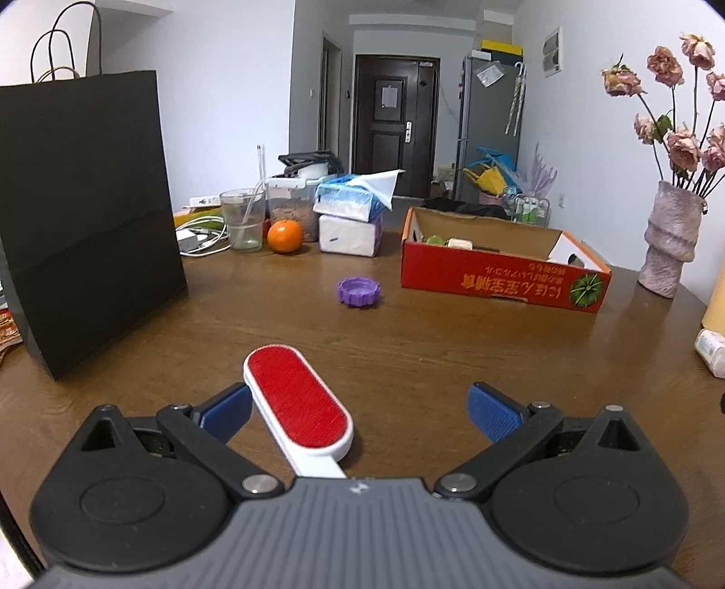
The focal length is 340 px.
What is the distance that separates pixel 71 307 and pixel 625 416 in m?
0.454

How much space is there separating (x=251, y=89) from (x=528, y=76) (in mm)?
2408

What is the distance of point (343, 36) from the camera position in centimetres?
333.7

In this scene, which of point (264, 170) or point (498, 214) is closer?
point (498, 214)

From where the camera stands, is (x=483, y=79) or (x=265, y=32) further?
(x=483, y=79)

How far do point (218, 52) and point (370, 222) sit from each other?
297.1 centimetres

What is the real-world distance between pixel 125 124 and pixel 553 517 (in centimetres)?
48.5

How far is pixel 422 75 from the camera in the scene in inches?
152.78

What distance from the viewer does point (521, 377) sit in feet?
1.046

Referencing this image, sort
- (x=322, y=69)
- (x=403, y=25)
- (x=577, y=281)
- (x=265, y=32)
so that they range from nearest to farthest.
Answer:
(x=577, y=281) → (x=265, y=32) → (x=322, y=69) → (x=403, y=25)

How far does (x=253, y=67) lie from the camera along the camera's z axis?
7.483 ft

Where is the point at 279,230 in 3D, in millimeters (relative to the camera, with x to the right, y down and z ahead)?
(-142, -125, 572)

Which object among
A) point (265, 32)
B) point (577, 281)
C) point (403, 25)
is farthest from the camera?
point (403, 25)

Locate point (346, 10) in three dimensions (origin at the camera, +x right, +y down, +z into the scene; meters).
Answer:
(-0.193, -3.800, 3.189)

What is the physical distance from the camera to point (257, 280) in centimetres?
49.3

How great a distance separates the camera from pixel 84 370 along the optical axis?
0.281 metres

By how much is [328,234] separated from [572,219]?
5.295 ft

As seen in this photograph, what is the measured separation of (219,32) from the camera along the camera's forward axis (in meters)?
2.120

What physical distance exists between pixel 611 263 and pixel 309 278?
1314mm

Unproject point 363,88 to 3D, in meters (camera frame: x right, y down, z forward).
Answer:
(0.033, -3.011, 4.109)

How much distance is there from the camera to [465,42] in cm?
347.0

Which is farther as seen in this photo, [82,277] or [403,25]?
[403,25]

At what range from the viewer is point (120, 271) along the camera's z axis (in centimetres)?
34.2
